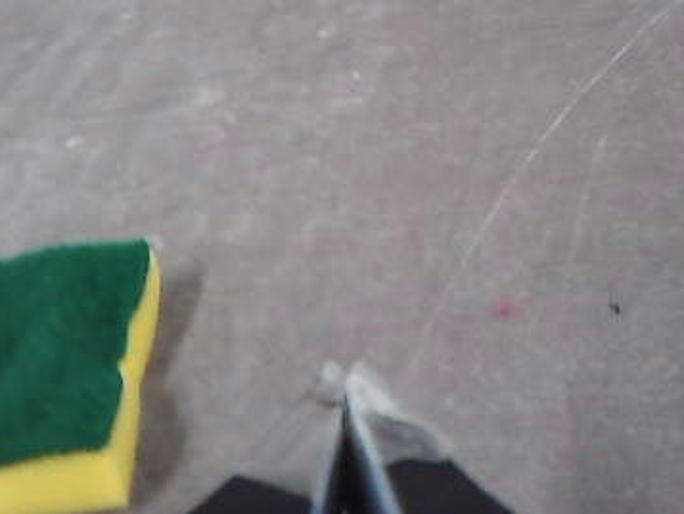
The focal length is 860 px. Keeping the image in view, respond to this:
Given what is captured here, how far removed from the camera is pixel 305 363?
31.3 cm

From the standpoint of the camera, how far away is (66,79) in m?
0.548

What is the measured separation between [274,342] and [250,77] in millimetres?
224

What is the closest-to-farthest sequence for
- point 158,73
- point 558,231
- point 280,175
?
point 558,231, point 280,175, point 158,73

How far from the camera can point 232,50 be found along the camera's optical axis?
53.3 cm

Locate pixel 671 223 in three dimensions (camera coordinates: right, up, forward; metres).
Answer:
(0.125, 0.013, 0.328)

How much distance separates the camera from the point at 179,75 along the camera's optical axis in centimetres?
52.1

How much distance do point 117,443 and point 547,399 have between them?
5.34 inches

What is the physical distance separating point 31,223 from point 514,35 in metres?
0.273

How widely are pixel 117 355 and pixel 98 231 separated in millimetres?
121

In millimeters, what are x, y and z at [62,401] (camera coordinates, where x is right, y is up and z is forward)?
(-87, -45, 273)

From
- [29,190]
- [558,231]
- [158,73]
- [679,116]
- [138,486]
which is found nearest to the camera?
[138,486]

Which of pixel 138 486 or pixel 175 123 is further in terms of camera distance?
pixel 175 123

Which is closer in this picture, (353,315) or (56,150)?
(353,315)

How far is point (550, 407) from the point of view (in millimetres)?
275

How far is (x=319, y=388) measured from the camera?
302 millimetres

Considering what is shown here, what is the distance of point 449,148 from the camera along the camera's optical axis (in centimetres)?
39.9

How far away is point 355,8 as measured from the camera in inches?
21.46

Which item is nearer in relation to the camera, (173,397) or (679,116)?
(173,397)

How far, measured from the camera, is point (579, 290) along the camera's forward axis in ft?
1.021

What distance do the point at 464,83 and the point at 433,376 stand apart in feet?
0.654

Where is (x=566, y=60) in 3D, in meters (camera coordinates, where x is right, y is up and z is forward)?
(0.115, 0.101, 0.439)

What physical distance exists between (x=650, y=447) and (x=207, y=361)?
0.514 feet
